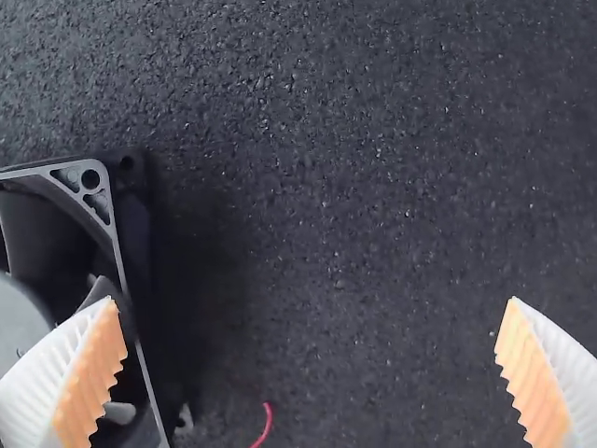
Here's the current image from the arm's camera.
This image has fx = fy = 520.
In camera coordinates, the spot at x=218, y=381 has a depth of 0.15 m.
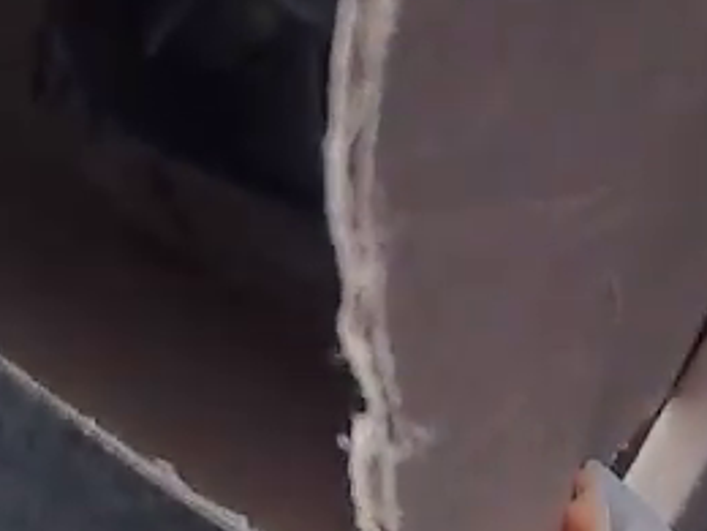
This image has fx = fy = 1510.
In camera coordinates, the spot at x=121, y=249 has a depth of 0.23 m.
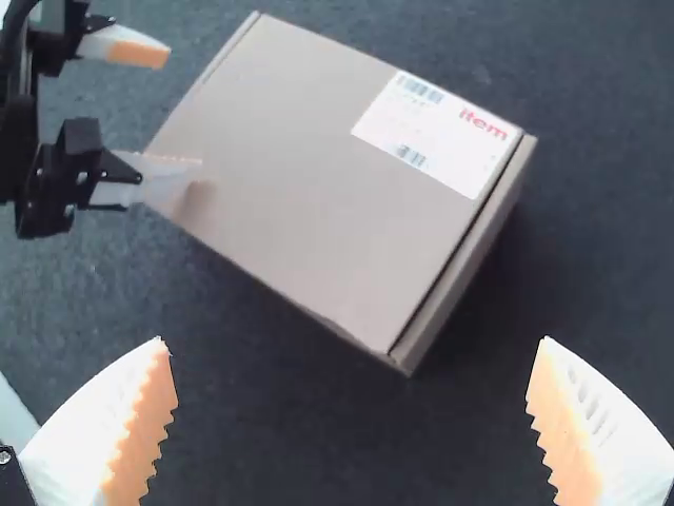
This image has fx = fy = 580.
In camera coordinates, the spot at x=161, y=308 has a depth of 0.36 m.
